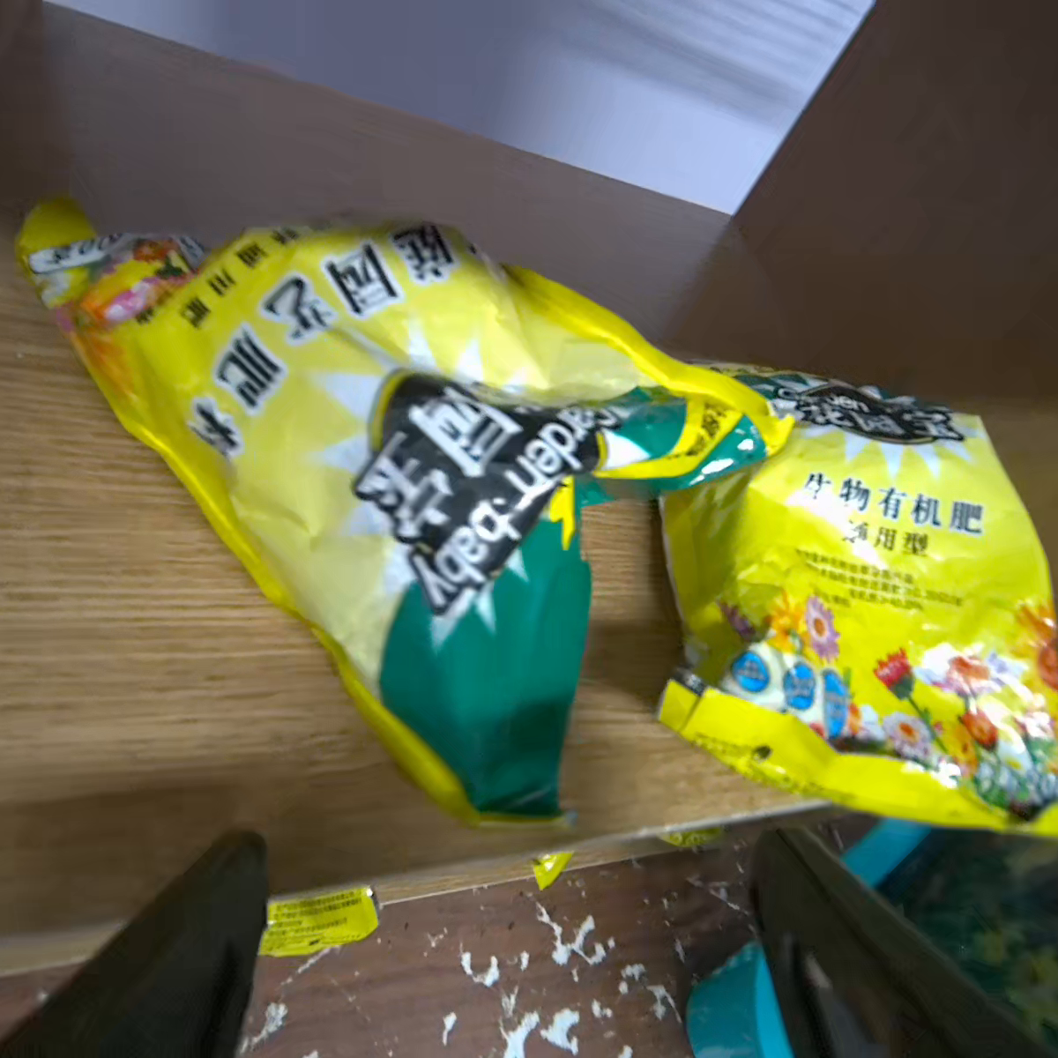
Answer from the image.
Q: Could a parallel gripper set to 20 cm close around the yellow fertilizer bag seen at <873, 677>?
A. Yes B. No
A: A
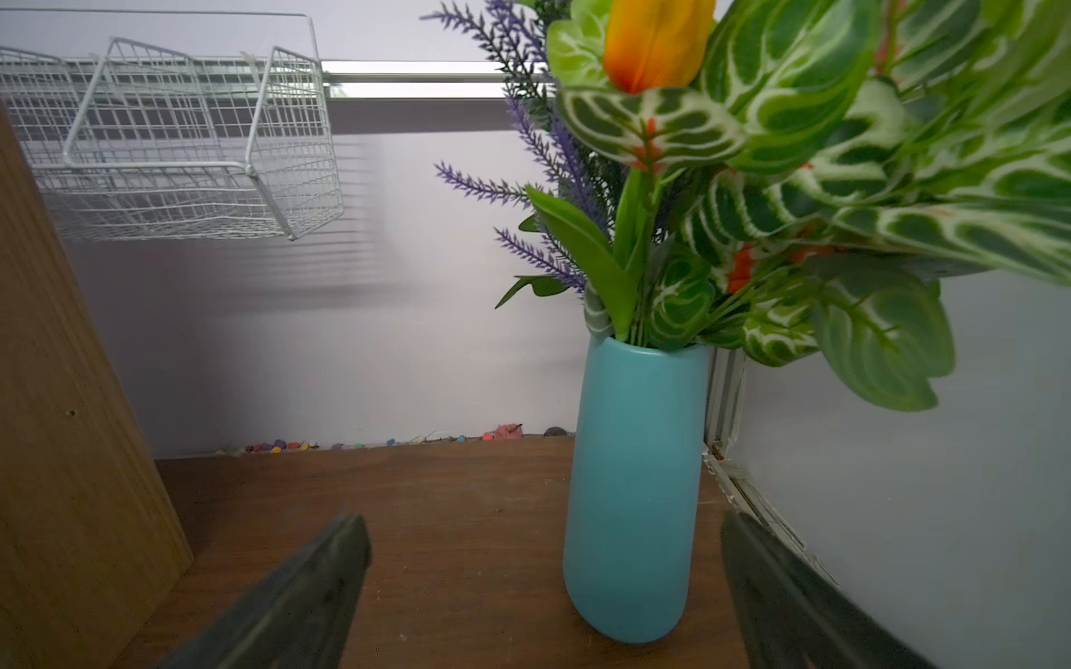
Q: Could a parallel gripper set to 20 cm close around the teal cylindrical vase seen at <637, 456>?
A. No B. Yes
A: B
